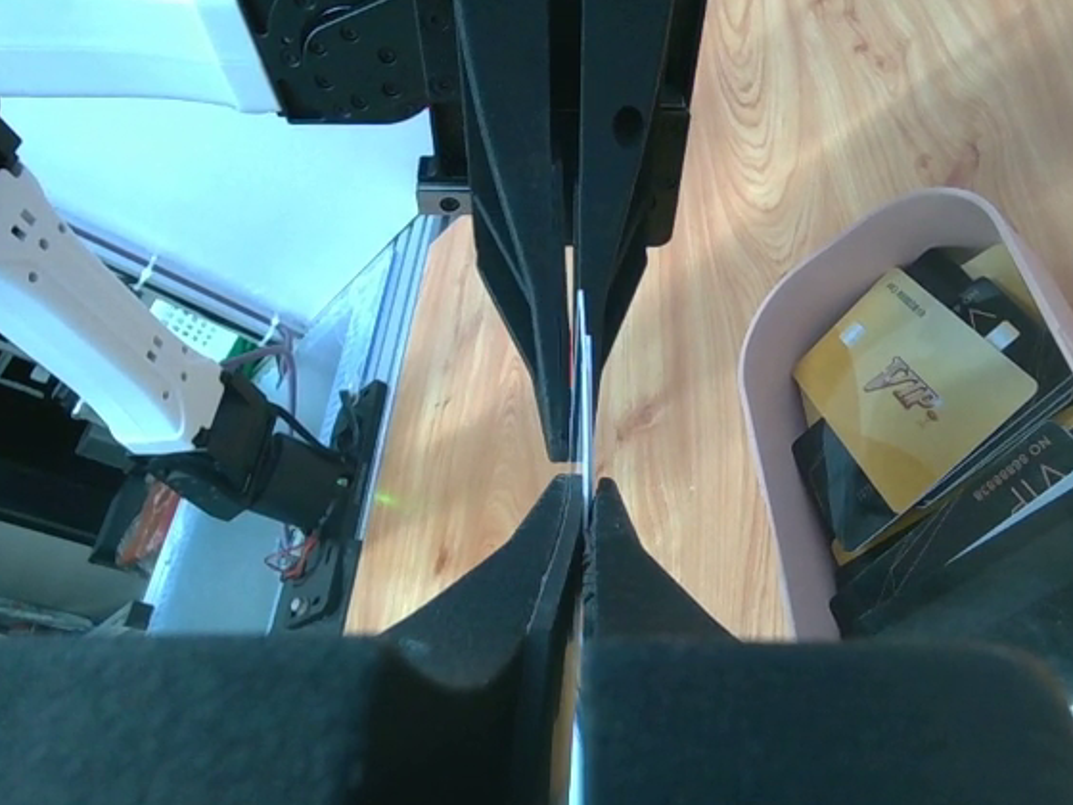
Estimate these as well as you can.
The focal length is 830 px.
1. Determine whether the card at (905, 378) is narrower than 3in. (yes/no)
Yes.
